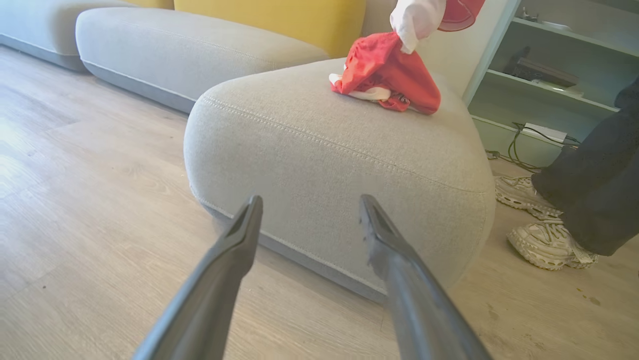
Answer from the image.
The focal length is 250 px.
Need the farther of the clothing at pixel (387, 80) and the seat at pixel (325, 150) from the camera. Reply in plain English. As for the clothing at pixel (387, 80) and the seat at pixel (325, 150), the farther away is the clothing.
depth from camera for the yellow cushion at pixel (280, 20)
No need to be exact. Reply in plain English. From where the picture was taken, the yellow cushion at pixel (280, 20) is about 1229 millimetres away.
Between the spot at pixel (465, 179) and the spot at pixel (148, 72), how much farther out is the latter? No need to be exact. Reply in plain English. The difference in camera distance, the spot at pixel (148, 72) minus the spot at pixel (465, 179), is 671 millimetres.
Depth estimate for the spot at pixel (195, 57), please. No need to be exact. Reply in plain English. The distance between the camera and the spot at pixel (195, 57) comes out to 891 millimetres.
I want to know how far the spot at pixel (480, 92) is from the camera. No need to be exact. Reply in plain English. The spot at pixel (480, 92) sits 1512 millimetres from the camera.
